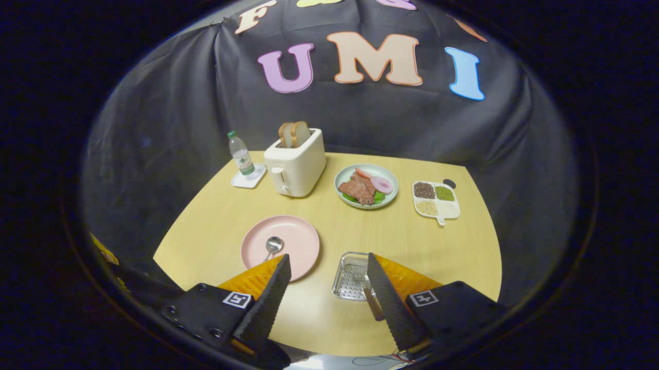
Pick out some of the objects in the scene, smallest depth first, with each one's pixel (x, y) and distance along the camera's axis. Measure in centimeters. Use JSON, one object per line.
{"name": "metal tray", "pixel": [351, 271], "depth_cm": 32.0}
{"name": "metal spoon", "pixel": [274, 244], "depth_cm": 39.3}
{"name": "pink plate", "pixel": [300, 240], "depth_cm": 40.7}
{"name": "white divided dish", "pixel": [446, 209], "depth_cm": 42.7}
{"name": "white toaster", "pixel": [294, 172], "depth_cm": 44.8}
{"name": "bread slice", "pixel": [284, 132], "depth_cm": 46.8}
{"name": "bread slice", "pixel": [300, 132], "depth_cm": 47.4}
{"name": "plate of food", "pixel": [363, 186], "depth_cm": 48.6}
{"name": "clear plastic bottle", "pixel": [238, 150], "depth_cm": 51.2}

